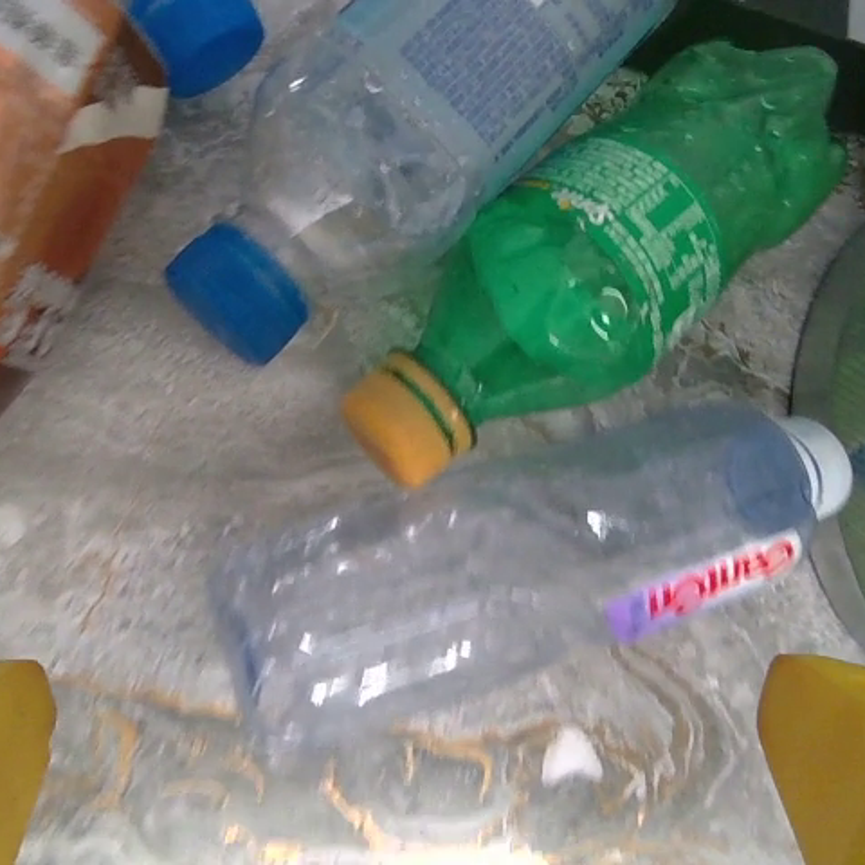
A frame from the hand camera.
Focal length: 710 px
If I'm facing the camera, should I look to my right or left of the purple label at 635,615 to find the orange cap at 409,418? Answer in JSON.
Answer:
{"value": "right"}
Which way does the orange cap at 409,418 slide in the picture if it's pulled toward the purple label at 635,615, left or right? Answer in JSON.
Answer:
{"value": "right"}
